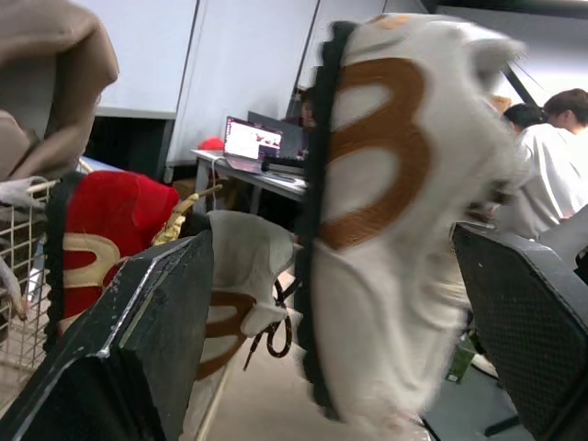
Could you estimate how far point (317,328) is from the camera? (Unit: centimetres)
Approx. 13.0 centimetres
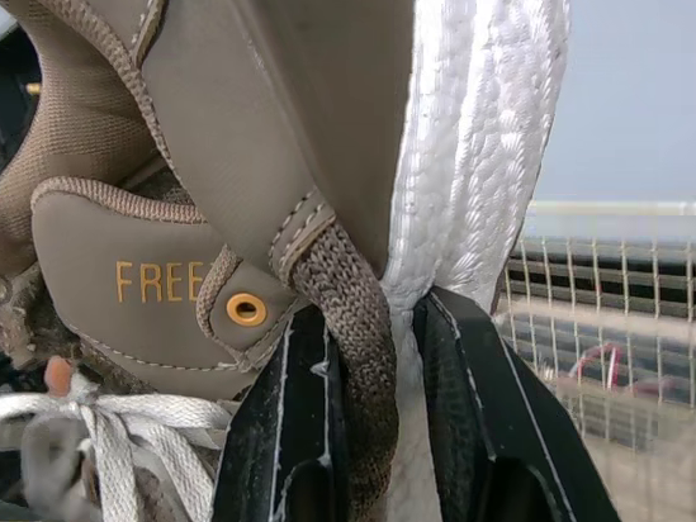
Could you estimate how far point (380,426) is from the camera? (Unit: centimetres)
Approx. 8.6 centimetres
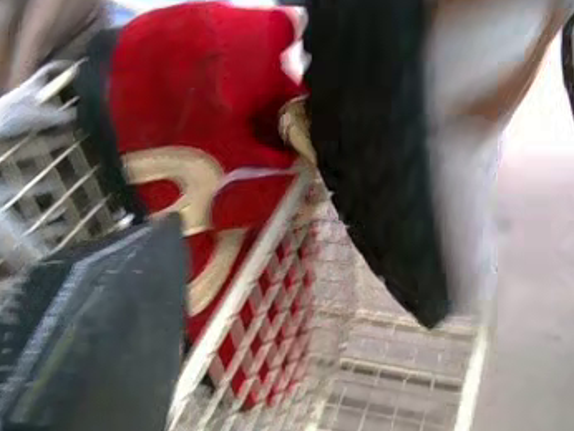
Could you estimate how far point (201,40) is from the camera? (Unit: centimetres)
Approx. 19.4 centimetres
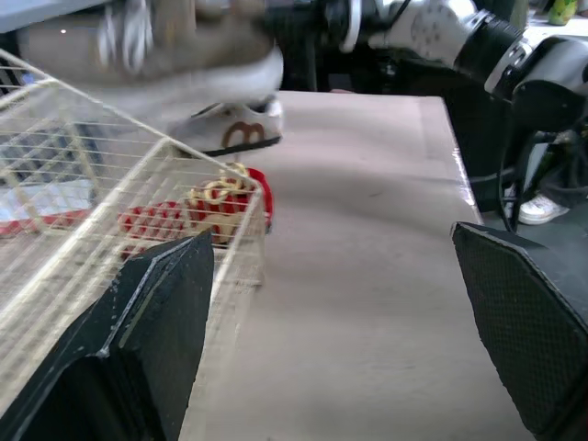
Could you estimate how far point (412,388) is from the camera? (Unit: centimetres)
Approx. 24.6 centimetres
